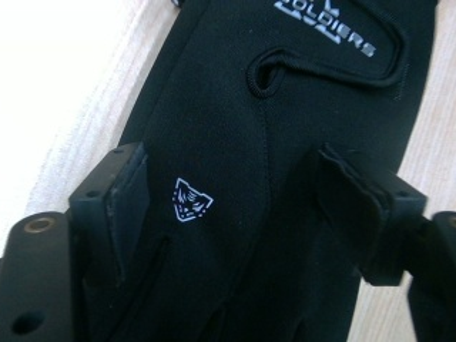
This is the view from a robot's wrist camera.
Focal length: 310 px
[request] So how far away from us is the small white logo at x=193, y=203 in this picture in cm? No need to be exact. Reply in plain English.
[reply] I'd estimate 10 centimetres.
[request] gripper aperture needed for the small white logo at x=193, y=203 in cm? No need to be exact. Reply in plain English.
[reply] 1 centimetre
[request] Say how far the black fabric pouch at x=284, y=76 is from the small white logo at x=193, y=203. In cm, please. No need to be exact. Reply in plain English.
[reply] roughly 5 centimetres
